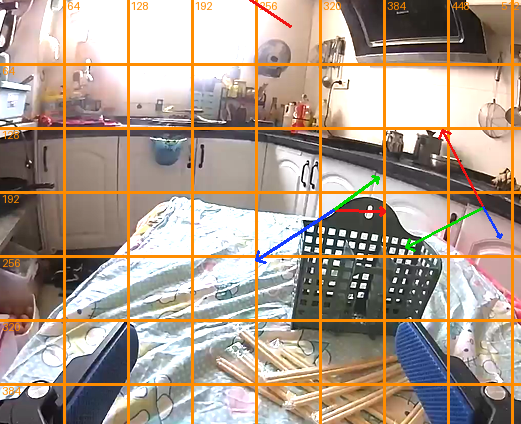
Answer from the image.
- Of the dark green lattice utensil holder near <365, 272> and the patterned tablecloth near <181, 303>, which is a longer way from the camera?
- The patterned tablecloth.
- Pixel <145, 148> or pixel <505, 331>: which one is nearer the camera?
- Pixel <505, 331>.
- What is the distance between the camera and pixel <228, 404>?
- 24.2 centimetres.
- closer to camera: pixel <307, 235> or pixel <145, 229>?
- Pixel <307, 235>.
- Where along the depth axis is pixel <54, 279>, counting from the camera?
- 126.3 centimetres.
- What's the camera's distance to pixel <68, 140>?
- 128.3 centimetres.
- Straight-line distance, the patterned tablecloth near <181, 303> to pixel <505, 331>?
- 51.0 centimetres.
